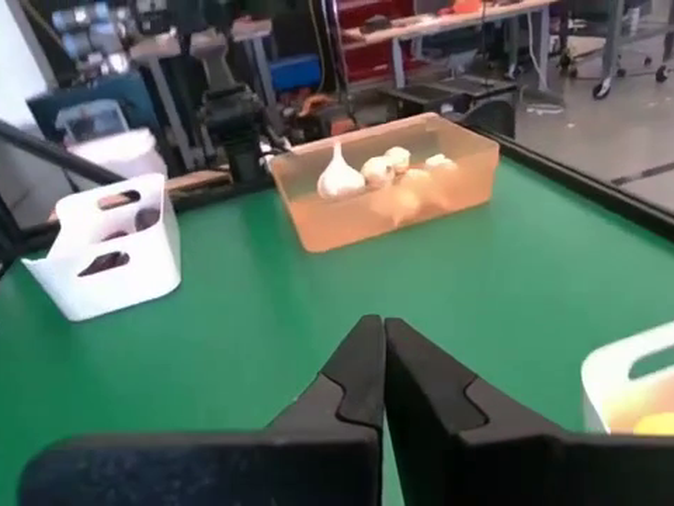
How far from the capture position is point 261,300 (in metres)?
0.46

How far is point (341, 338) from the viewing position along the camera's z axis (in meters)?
0.39

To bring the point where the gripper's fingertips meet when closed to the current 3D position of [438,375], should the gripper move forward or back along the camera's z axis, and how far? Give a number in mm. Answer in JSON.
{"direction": "back", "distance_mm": 35}

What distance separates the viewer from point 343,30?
3.25m

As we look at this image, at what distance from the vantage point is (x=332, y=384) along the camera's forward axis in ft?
0.23

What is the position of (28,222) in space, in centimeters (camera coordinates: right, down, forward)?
(-128.2, -12.5, 189.5)

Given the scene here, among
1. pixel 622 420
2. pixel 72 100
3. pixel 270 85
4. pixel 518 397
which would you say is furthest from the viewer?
pixel 270 85

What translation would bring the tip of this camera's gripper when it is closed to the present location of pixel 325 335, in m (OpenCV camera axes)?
(-0.022, 0.052, 0.287)

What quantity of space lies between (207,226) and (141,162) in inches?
60.52

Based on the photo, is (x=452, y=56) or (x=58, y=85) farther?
(x=452, y=56)

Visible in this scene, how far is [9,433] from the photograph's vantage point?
0.36 m

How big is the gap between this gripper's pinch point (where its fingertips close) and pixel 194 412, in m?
0.28

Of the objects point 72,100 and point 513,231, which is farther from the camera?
point 72,100

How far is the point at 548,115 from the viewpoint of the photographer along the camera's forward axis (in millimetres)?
2923

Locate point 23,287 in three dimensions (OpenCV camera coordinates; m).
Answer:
(-0.394, 0.043, 0.571)

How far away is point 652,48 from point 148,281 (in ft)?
14.02

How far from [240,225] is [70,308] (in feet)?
0.73

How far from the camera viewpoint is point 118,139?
217.7 cm

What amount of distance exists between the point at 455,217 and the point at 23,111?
9.597 ft

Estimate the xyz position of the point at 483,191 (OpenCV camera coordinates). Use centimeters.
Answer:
(17.2, -7.2, 53.1)

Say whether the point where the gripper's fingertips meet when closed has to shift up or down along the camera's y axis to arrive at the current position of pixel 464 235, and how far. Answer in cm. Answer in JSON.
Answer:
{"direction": "up", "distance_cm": 3.8}

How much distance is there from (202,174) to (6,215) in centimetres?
29.6

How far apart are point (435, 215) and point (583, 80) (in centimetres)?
361.7

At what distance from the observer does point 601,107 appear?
9.462 feet

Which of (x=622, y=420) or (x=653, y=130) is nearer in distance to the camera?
(x=622, y=420)

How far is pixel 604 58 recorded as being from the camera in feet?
9.94

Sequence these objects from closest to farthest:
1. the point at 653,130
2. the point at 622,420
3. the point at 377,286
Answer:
the point at 622,420 → the point at 377,286 → the point at 653,130
